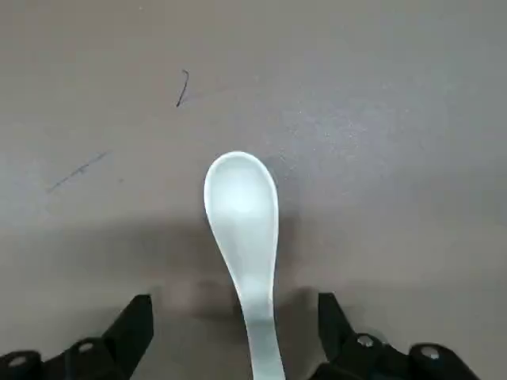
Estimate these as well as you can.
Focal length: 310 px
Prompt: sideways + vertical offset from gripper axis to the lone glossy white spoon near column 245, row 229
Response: Right: 4 millimeters / up: 34 millimeters

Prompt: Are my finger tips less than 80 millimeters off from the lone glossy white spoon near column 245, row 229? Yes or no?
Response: Yes

